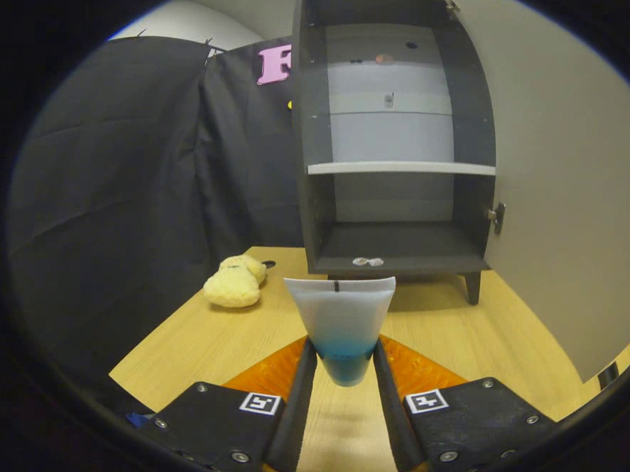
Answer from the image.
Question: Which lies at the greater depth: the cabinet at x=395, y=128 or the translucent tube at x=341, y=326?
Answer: cabinet

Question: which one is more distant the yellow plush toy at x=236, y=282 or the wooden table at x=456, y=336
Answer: yellow plush toy

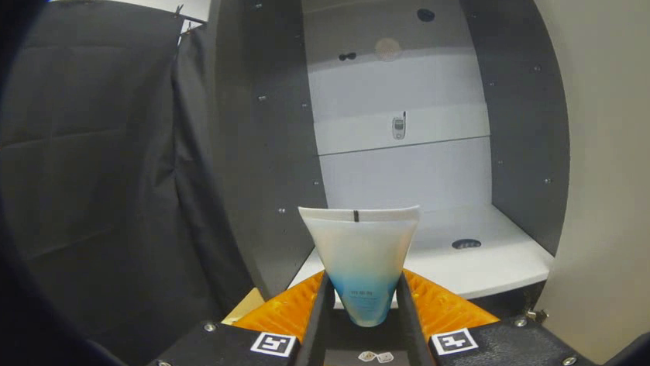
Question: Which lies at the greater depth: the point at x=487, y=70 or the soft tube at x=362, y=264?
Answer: point at x=487, y=70

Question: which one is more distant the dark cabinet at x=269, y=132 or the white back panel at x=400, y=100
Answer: white back panel

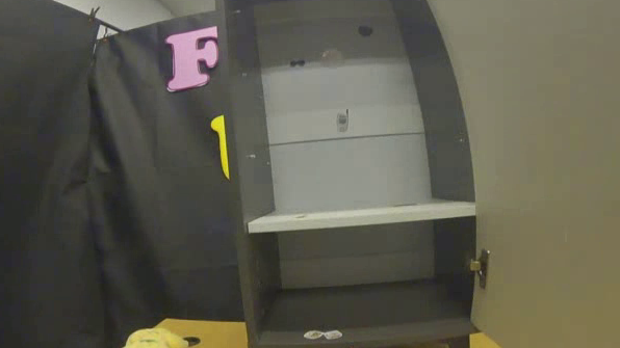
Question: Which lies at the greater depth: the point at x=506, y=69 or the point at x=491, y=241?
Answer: point at x=491, y=241

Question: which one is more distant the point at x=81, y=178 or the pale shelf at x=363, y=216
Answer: point at x=81, y=178

